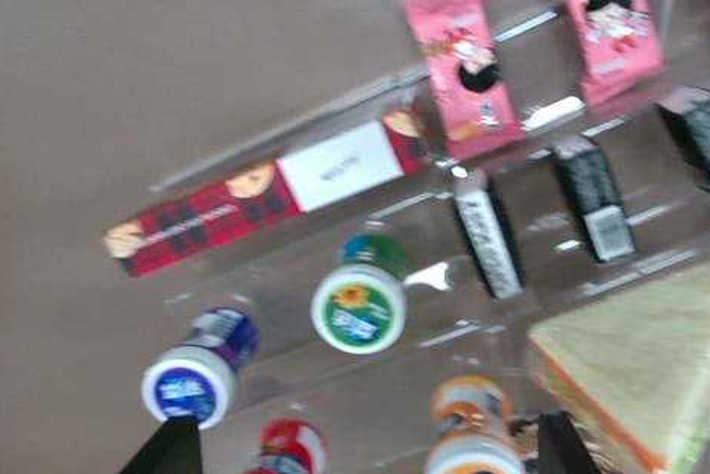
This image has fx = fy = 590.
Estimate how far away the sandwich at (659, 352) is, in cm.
31.6
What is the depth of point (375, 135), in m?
0.384
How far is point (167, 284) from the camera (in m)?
0.547
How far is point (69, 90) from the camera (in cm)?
50.5
